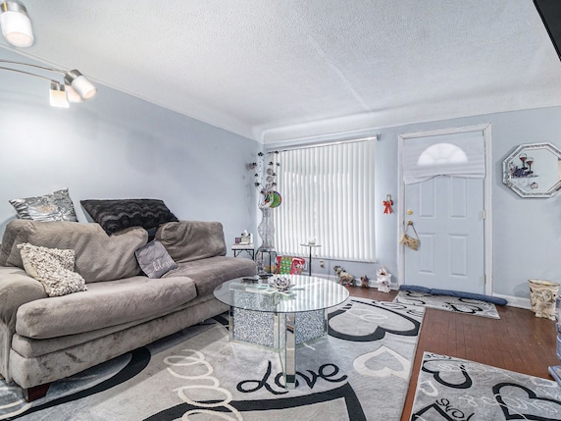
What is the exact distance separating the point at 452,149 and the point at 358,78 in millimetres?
1727

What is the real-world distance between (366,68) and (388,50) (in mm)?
354

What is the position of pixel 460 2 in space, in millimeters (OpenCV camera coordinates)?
(1246, -1440, 2042)

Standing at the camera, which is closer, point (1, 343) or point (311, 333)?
point (1, 343)

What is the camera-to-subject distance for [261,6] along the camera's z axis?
2.08 m

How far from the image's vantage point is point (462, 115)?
3886 millimetres

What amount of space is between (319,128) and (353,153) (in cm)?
73

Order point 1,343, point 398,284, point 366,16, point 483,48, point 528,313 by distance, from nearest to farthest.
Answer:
point 1,343 < point 366,16 < point 483,48 < point 528,313 < point 398,284

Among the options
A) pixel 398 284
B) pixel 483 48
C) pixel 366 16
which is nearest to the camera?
pixel 366 16

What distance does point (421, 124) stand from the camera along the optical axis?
4144mm

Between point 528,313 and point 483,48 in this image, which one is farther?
point 528,313

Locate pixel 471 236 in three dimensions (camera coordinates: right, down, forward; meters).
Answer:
(2.48, 0.33, 3.83)

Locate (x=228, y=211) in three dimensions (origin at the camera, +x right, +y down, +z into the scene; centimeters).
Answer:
(-83, 2, 459)

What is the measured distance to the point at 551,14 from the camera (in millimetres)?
1416

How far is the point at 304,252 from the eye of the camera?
5006 mm

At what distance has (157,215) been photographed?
319 cm

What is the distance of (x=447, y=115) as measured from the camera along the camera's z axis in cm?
396

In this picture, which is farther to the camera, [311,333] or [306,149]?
[306,149]

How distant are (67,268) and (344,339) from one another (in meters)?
2.28

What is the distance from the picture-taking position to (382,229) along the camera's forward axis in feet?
14.3

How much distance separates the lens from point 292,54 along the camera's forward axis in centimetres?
273

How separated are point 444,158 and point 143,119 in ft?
12.7

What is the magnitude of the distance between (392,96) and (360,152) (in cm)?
96
